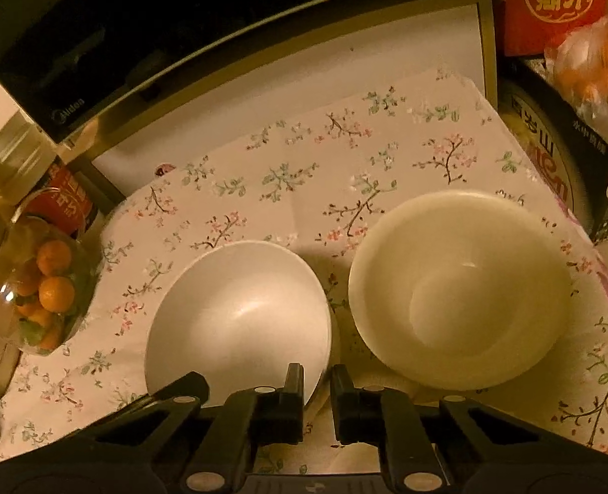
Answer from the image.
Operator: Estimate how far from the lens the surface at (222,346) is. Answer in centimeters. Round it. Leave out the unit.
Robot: 18
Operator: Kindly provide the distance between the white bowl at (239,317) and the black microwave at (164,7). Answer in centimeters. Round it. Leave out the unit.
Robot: 24
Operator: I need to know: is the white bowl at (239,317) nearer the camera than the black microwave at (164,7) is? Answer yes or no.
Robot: yes
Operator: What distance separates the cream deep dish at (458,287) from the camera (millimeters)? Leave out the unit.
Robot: 203
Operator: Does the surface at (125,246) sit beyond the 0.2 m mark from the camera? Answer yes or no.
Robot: yes
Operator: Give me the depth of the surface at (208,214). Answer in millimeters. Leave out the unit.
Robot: 322
